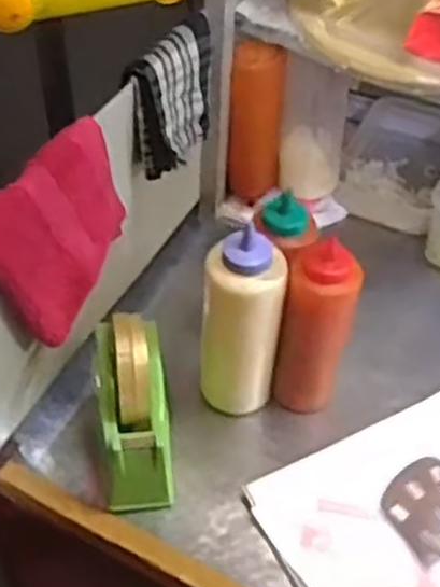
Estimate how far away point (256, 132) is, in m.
0.860
